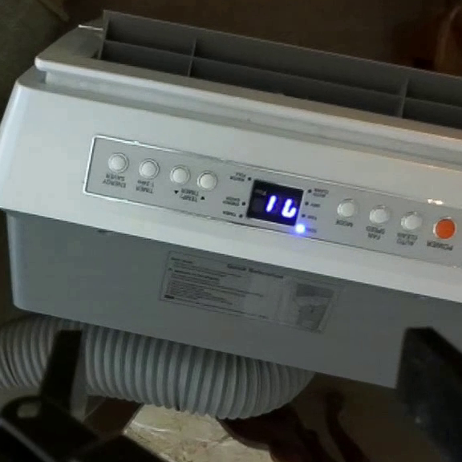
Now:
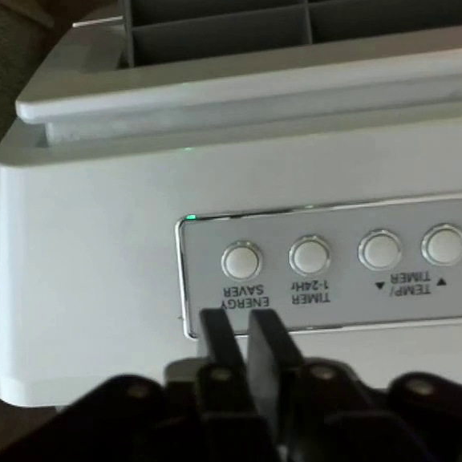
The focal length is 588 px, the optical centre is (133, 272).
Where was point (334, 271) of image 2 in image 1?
[158, 179]
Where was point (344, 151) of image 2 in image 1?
[176, 125]
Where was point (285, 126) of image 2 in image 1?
[155, 107]
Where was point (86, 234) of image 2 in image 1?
[50, 129]
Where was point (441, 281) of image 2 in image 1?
[202, 197]
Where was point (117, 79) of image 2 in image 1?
[89, 62]
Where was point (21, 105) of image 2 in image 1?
[37, 59]
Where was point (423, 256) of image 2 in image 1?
[197, 183]
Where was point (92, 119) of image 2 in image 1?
[70, 77]
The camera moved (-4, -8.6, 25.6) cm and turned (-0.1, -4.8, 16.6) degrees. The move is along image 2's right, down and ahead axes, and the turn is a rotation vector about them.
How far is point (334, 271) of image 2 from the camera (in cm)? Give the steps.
In image 1: (158, 179)
Lens distortion: small
Without the rotation = (158, 179) rotated by (0.1, 4.8, -16.6) degrees = (179, 167)
Shift in x = 179 - 334 = -155 px
Pixels from centre = 179 - 133 = 46 px
Depth = (focal length * move right - pixels from centre * move ahead) / shift = (588 * (-4) - 46 * 25.6) / (-155) = (-2352 - 1177.6) / (-155) = -3529.6 / (-155) = 22.8 cm
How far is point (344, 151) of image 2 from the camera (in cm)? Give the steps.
In image 1: (176, 125)
Lens distortion: small
Without the rotation = (176, 125) rotated by (0.1, 4.8, -16.6) degrees = (181, 110)
Shift in x = 181 - 344 = -163 px
Pixels from centre = 181 - 133 = 48 px
Depth = (focal length * move right - pixels from centre * move ahead) / shift = (588 * (-4) - 48 * 25.6) / (-163) = (-2352 - 1228.8) / (-163) = -3580.8 / (-163) = 22.0 cm
